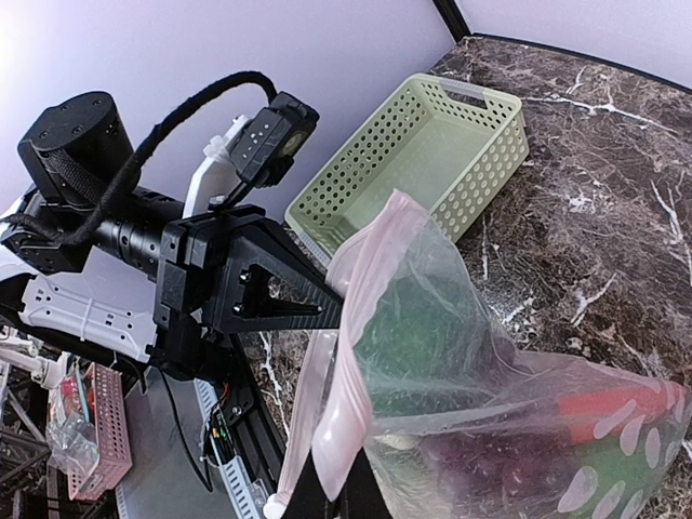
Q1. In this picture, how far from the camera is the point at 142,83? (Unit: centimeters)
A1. roughly 47.1 cm

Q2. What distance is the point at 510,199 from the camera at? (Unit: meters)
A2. roughly 0.409 m

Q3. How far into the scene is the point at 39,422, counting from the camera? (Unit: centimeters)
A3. roughly 253.7 cm

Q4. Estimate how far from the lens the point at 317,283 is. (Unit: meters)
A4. roughly 0.212 m

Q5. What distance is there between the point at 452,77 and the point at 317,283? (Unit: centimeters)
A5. roughly 54.4 cm

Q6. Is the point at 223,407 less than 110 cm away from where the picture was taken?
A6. yep

